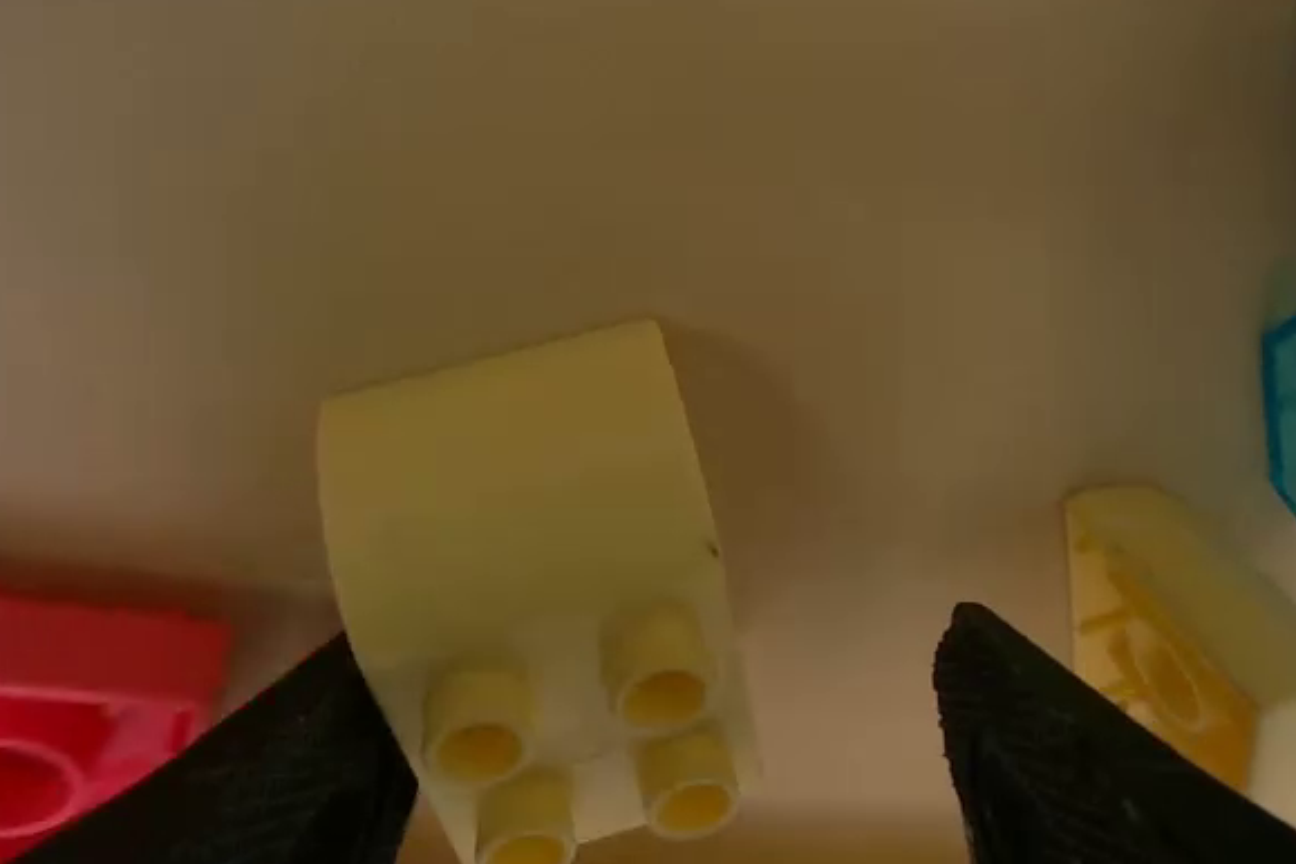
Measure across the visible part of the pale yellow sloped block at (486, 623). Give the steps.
True span ≈ 3.1 cm
Edge pixels: (356, 656), (723, 564)
Span in the image = √((723 - 356)² + (656 - 564)²) = 378 px
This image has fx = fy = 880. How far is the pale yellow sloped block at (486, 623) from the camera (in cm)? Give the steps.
Depth = focal length × true span / span in the image = 880 × 3.1 / 378 = 7.2 cm
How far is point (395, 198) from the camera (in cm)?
7.3
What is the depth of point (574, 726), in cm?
7.8
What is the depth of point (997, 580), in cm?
11.1
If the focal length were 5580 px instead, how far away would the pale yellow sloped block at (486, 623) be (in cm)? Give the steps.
Depth = focal length × true span / span in the image = 5580 × 3.1 / 378 = 45.8 cm
